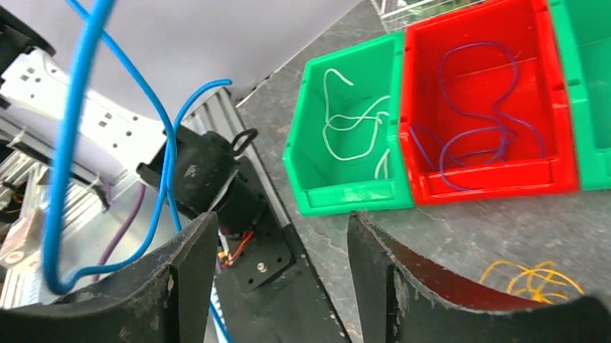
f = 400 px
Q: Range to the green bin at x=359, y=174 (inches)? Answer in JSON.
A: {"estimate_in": 17.0}
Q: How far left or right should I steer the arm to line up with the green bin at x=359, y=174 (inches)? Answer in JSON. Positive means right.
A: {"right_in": 3.3}
